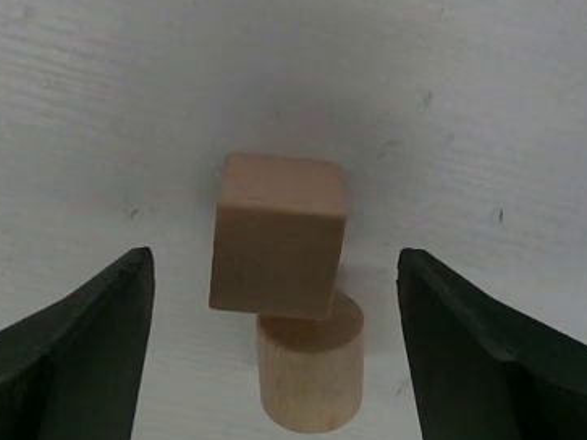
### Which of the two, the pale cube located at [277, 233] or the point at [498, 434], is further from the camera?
the pale cube located at [277, 233]

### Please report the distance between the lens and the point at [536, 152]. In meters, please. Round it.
about 0.17 m

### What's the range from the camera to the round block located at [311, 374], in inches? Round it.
about 7 in

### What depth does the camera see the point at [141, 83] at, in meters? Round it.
about 0.16 m

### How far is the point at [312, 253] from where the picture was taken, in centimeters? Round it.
about 15 cm

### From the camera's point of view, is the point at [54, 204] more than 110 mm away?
yes

